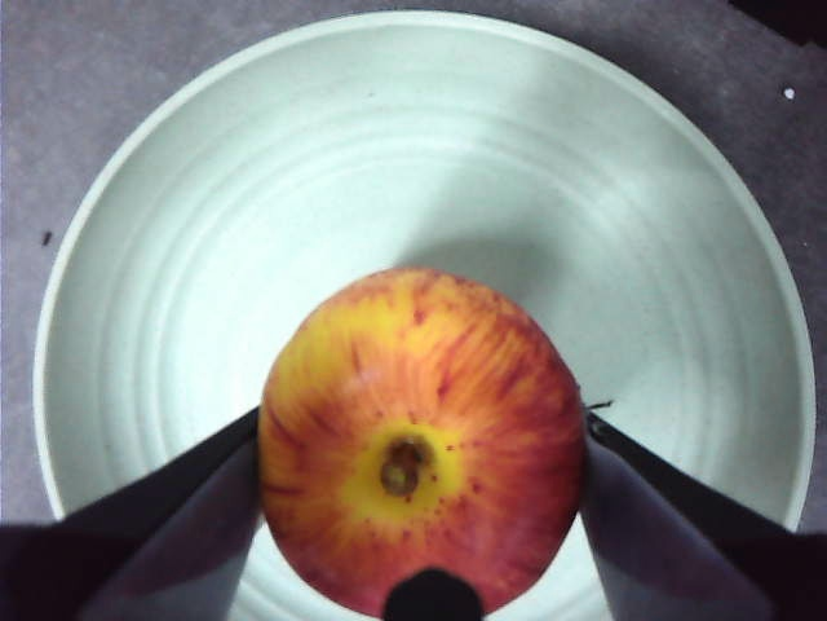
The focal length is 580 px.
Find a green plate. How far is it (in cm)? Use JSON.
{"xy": [194, 259], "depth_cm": 16.7}
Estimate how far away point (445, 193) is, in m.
0.165
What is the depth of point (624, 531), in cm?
10.5
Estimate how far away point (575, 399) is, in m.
0.110
